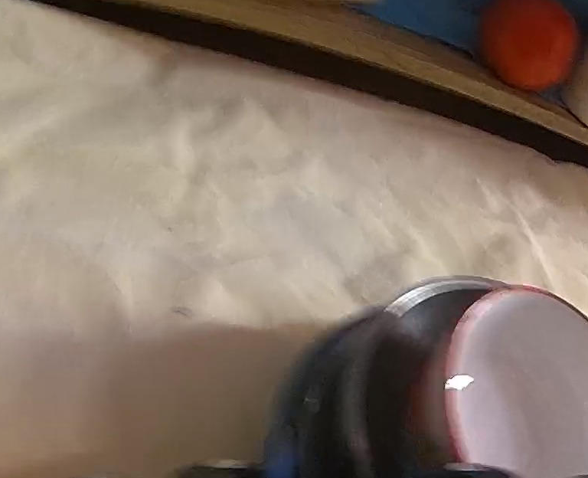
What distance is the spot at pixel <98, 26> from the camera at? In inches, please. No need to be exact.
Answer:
13 in
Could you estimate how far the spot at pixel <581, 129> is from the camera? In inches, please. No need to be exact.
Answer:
15 in
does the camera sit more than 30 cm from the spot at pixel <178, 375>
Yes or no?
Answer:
No
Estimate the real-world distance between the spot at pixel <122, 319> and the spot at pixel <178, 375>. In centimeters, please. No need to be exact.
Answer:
3 cm
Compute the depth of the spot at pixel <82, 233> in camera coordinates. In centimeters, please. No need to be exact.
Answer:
24 cm
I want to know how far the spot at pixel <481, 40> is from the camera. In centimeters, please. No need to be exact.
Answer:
36 cm
